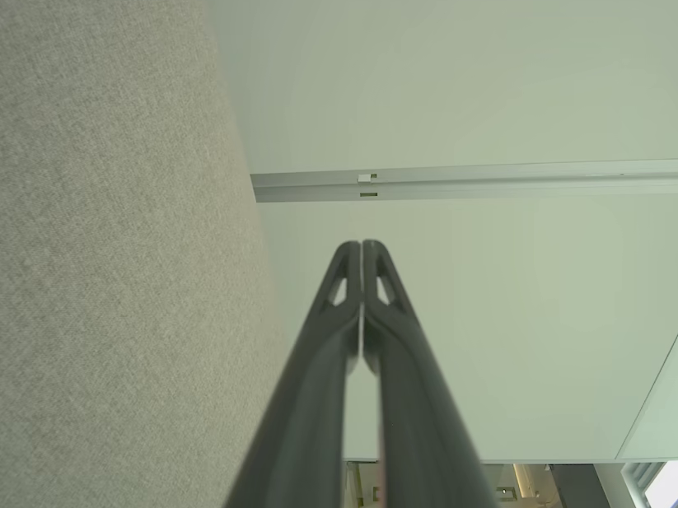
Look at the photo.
camera-nearest of the point at (175, 264) and the pale wall located at (479, 71)	The point at (175, 264).
nearer to lens (the point at (169, 78) / the light rail located at (563, 178))	The point at (169, 78).
depth to the point at (528, 397)	88 centimeters.
